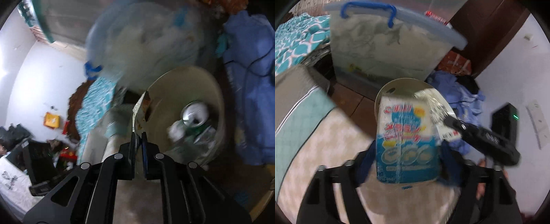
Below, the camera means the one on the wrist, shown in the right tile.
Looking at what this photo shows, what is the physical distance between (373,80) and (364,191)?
0.320 m

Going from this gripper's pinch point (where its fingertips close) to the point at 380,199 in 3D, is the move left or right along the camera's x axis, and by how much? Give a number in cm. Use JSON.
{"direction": "left", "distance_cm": 4.1}

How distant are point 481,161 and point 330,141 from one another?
0.268 metres

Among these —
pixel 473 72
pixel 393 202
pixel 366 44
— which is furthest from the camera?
pixel 473 72

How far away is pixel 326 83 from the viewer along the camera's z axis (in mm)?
313

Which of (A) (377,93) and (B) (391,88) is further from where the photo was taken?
(A) (377,93)

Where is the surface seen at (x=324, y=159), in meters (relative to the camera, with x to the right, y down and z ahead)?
(-0.125, 0.063, 0.107)

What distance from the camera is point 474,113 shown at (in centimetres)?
59.8

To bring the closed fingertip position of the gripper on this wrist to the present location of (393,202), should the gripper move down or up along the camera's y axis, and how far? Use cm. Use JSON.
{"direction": "down", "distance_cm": 9.0}

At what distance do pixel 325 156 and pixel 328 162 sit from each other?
0.010m

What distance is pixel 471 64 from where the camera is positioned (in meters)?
0.804

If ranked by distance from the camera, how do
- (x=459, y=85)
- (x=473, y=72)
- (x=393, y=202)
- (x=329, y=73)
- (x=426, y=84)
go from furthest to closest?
(x=473, y=72), (x=459, y=85), (x=329, y=73), (x=426, y=84), (x=393, y=202)

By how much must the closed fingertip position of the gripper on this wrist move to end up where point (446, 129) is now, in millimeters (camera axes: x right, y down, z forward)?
(63, -12, 43)

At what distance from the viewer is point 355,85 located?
0.385 m

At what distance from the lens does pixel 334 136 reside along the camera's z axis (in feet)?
0.424

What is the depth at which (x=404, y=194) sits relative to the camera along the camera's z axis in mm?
124

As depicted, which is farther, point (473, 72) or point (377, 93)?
point (473, 72)

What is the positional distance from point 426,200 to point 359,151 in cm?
13.0

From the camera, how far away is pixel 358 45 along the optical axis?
0.730ft

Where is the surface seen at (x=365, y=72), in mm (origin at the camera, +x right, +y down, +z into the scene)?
(-148, -141, 306)

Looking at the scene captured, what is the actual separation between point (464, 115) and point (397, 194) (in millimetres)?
562

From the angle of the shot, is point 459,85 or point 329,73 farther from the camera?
point 459,85

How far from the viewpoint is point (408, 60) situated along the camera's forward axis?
0.798 ft

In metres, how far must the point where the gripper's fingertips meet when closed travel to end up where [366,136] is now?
0.070

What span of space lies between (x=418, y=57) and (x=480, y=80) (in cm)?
88.4

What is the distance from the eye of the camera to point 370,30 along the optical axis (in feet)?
0.604

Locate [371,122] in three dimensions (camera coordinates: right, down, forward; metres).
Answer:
(-0.157, 0.029, 0.418)
